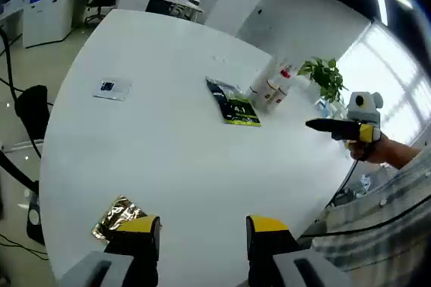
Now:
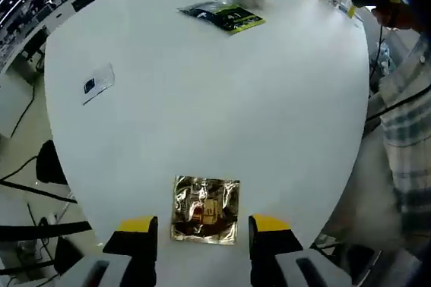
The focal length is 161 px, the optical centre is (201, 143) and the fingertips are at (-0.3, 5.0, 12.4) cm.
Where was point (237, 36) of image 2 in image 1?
[231, 126]
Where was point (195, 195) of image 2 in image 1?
[126, 215]
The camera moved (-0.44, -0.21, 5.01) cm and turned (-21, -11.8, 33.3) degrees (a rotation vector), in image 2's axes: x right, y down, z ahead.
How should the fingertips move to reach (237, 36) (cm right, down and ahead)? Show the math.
Same point in image 1: (231, 126)
Lens distortion: too large to triangulate
Depth ~ 21.9 cm
Right of the camera ~ 6.1 cm
Down from the camera ~ -17.9 cm
From the fingertips = (right, down, depth) - fingertips = (6.1, -17.9, 21.9) - (-0.3, 5.0, 12.4) = (6.4, -22.9, 9.5) cm
Between the fingers? no
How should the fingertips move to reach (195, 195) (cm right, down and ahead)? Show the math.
Same point in image 1: (126, 215)
Lens distortion: too large to triangulate
Depth ~ 14.5 cm
Right of the camera ~ -0.5 cm
Down from the camera ~ 4.9 cm
From the fingertips = (right, down, depth) - fingertips = (-0.5, 4.9, 14.5) - (-0.3, 5.0, 12.4) = (-0.2, -0.1, 2.1) cm
Between the fingers? no
